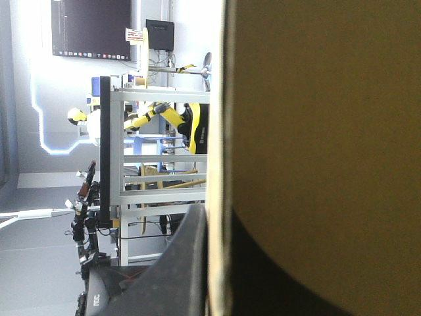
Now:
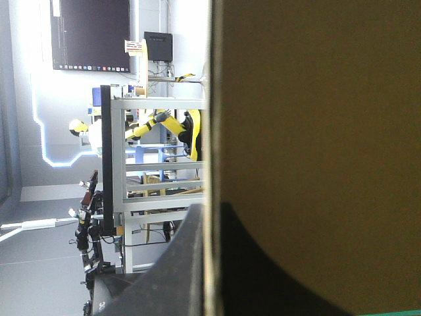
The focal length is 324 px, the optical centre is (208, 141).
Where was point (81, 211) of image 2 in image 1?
[77, 203]
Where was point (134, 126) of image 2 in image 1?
[133, 116]
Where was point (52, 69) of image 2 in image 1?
[52, 55]
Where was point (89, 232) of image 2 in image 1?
[85, 224]
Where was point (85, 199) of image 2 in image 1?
[82, 191]
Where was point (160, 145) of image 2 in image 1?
[159, 135]
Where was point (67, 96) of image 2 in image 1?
[66, 83]
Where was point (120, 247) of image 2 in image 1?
[116, 239]
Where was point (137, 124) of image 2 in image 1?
[136, 115]
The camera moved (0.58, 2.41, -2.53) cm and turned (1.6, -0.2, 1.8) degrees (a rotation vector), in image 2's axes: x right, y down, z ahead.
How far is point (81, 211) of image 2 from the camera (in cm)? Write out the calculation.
Match in image 1: (77, 203)
Lens distortion: small
Corrected for the turn = (77, 203) rotated by (-1.6, 0.2, -1.8) degrees = (80, 216)
Shift in y = 216 - 211 = 5 px, too small to triangulate
Estimated depth ≈ 196.0 cm
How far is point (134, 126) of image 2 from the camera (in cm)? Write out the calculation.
Match in image 1: (133, 116)
Lens distortion: small
Corrected for the turn = (133, 116) rotated by (-1.6, 0.2, -1.8) degrees = (134, 127)
Shift in y = 127 - 126 = 1 px, too small to triangulate
Estimated depth ≈ 354.0 cm
